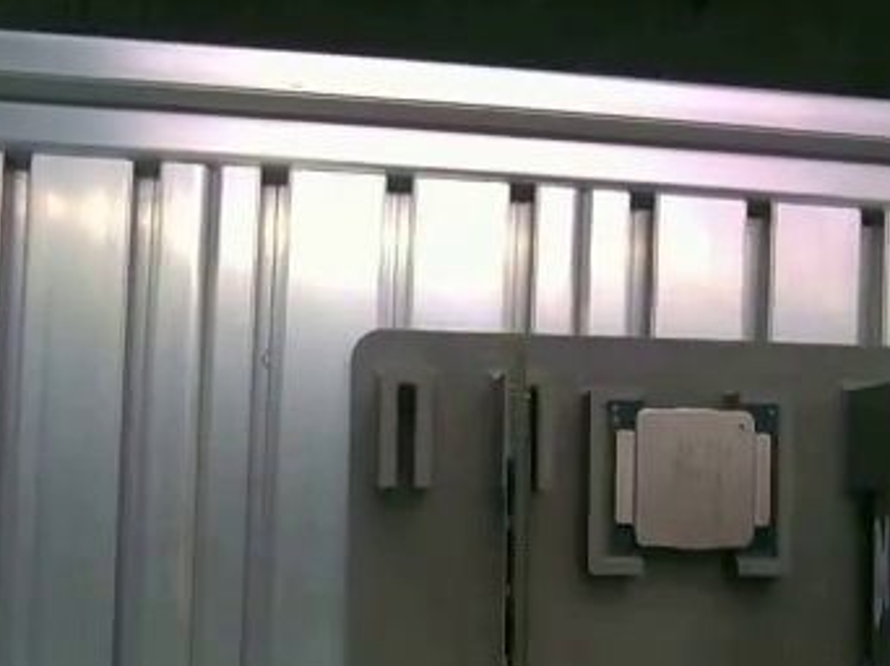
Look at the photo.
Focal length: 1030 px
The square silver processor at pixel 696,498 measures 4.1 cm across.
